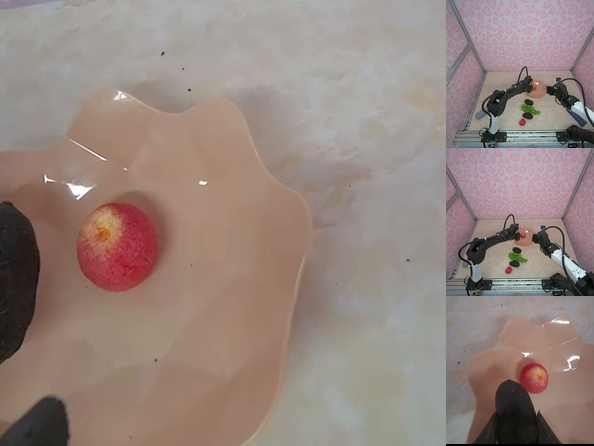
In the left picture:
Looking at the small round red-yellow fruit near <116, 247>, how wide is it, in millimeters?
I'd put it at 50 mm.
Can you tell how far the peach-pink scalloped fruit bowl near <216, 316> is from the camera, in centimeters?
The peach-pink scalloped fruit bowl near <216, 316> sits about 29.2 cm away.
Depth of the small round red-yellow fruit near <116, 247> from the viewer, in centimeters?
It's roughly 28.9 cm from the lens.
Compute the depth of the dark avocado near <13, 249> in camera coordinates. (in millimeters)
268 mm.
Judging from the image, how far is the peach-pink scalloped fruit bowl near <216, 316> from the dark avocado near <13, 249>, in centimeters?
About 12.6 cm.
